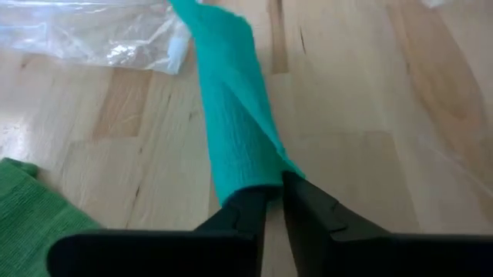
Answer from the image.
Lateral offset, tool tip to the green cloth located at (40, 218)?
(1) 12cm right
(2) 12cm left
2
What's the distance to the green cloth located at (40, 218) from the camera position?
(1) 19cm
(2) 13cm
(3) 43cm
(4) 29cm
2
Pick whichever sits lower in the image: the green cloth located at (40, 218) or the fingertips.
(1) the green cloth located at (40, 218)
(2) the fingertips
1
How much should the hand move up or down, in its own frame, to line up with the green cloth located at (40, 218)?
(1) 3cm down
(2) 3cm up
1
